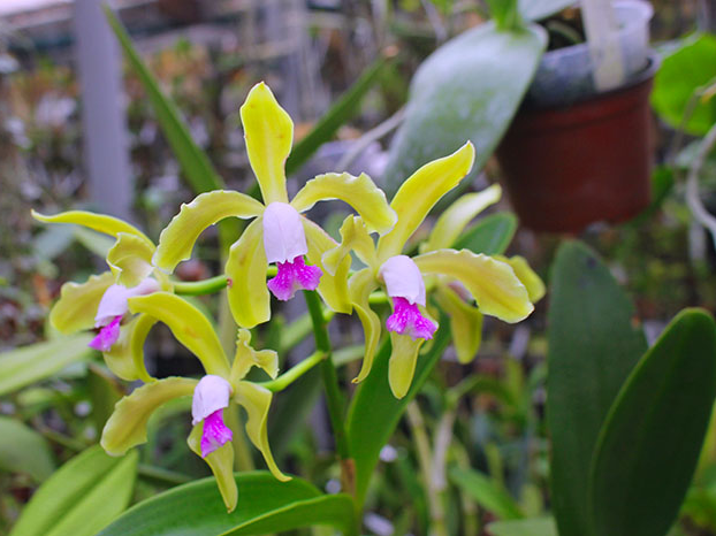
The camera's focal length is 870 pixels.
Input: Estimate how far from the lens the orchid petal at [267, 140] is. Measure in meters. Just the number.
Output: 0.403
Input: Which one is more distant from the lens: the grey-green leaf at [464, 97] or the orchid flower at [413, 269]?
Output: grey-green leaf
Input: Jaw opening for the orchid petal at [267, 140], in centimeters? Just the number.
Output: 2.1
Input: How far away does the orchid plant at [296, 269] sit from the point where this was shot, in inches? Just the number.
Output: 15.2
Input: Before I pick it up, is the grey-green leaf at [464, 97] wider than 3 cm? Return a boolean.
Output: True
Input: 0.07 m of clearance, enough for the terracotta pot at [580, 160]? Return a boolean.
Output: False
